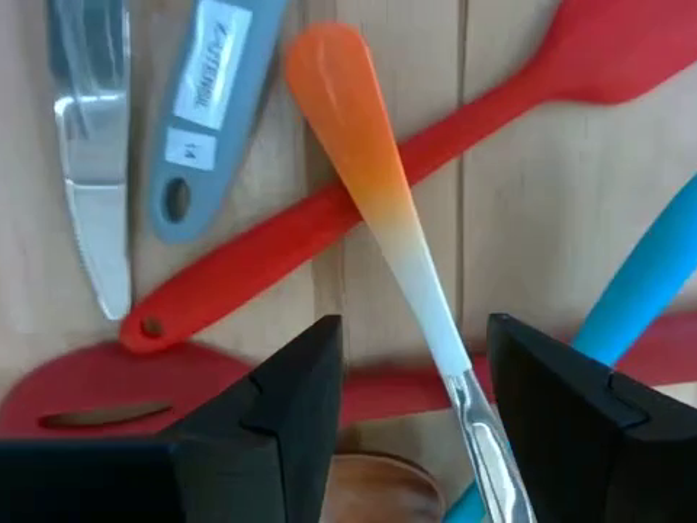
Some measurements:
Lining up the fingers on the slim utensil at 86,22 means moving them 8 cm left and 7 cm up.
Reaching the blue silicone utensil at 693,223 means the fingers travel 7 cm right, 2 cm up and 2 cm forward.
Measured along the approach axis, the fingertips are short of the slim utensil at 86,22 by 3 cm.
